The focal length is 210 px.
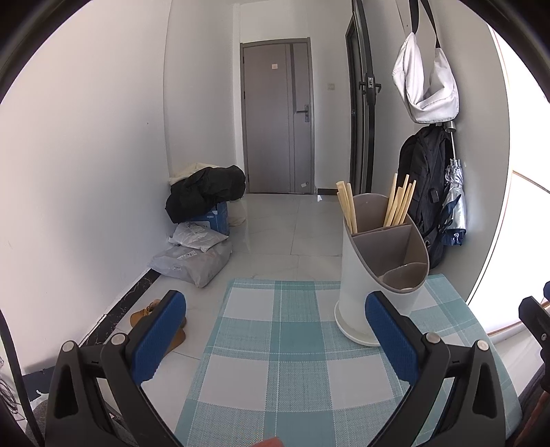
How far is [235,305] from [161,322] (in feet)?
0.826

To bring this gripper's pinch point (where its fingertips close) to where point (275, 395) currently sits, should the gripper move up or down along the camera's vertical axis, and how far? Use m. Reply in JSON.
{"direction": "down", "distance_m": 0.142}

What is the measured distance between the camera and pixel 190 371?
0.571 meters

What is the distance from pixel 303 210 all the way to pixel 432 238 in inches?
62.13

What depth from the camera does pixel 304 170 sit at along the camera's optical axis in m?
2.427

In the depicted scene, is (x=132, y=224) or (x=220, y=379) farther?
(x=132, y=224)

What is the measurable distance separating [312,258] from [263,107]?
6.258 feet

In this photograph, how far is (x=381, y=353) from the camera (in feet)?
0.721

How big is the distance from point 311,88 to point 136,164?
204.6cm

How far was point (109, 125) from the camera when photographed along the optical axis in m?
0.625

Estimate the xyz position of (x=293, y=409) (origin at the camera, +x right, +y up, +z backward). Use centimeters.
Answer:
(2.0, -18.4, -16.6)

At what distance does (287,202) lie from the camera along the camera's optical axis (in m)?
2.249

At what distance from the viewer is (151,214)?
1.010m

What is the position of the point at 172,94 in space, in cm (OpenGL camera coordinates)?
(-65.1, 89.9, -102.4)

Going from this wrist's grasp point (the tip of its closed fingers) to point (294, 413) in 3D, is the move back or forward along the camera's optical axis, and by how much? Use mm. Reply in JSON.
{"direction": "forward", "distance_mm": 31}

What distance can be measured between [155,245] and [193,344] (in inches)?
24.70

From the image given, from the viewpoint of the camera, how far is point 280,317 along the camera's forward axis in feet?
0.976

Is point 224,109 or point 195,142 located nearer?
point 195,142

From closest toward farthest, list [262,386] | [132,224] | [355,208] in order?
1. [262,386]
2. [355,208]
3. [132,224]

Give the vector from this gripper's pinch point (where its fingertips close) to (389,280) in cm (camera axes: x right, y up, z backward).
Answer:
(12.5, -1.5, -7.1)

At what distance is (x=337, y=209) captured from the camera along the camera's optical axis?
2.016 meters

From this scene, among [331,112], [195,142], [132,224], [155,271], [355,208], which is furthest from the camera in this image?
[331,112]

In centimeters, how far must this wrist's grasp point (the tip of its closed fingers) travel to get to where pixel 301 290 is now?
23.8

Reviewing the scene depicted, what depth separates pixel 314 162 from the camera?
2361 mm

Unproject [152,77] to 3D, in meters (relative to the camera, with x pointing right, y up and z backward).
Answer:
(-0.681, 0.876, -0.786)

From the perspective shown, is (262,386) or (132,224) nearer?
(262,386)

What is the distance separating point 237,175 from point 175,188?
415 millimetres
